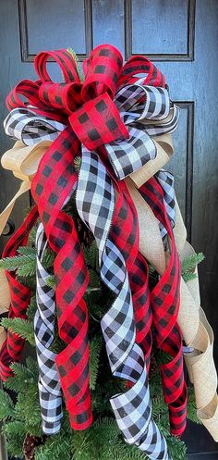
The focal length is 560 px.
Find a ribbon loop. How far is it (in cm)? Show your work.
Position in the image: (98, 122)
Endpoints: (69, 121), (123, 123)
Apparent size = sqrt((123 - 69)^2 + (123 - 121)^2) = 54 px
Real size: about 8.3 cm
Distance = focal length * real size / apparent size = 560 * 8.3 / 54 = 86.1 cm
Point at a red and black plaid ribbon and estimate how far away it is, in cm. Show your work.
Position in the image: (169, 317)
Endpoints: (154, 178), (178, 433)
Apparent size = sqrt((178 - 154)^2 + (433 - 178)^2) = 256 px
Real size: about 45.5 cm
Distance = focal length * real size / apparent size = 560 * 45.5 / 256 = 99.5 cm
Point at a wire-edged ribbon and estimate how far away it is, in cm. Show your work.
Position in the image: (45, 343)
Endpoints: (40, 225), (51, 432)
Apparent size = sqrt((51 - 40)^2 + (432 - 225)^2) = 207 px
Real size: about 35.9 cm
Distance = focal length * real size / apparent size = 560 * 35.9 / 207 = 97.1 cm
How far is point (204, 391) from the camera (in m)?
1.048
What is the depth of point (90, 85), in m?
0.887
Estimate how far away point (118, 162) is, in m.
0.878
